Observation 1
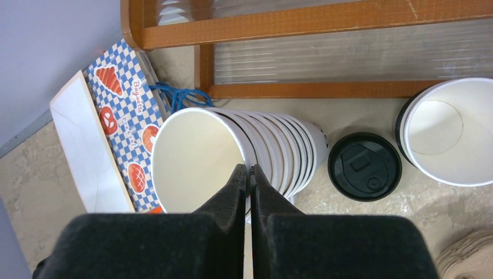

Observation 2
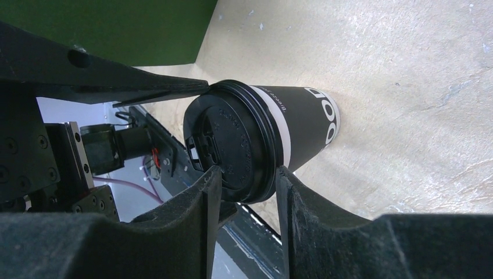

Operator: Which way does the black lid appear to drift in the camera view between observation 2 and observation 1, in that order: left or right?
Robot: Right.
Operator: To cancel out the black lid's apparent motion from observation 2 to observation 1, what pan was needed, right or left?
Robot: Right.
